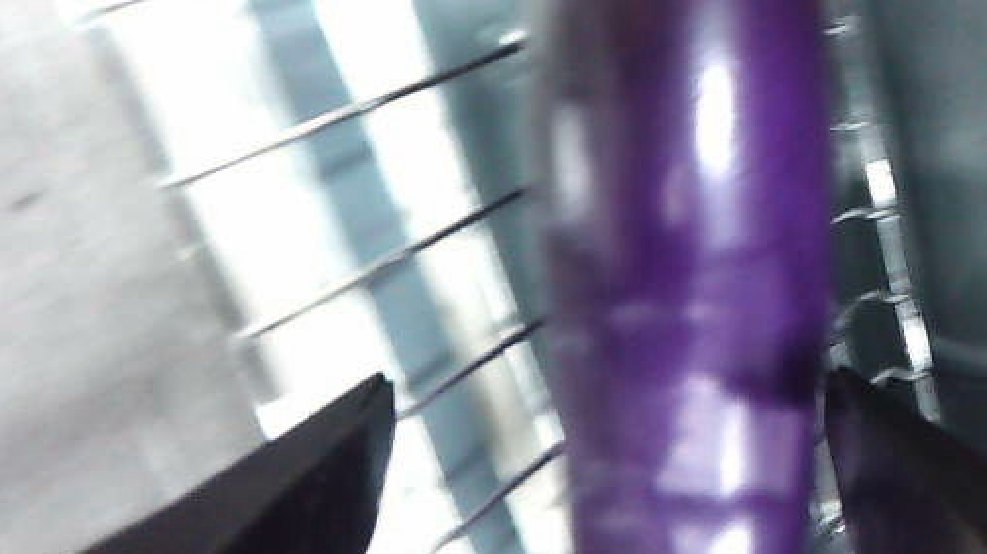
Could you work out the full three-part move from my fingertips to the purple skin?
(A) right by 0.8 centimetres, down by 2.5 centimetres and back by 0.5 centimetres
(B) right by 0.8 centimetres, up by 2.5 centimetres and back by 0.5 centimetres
(B) right by 0.8 centimetres, up by 2.5 centimetres and back by 0.5 centimetres
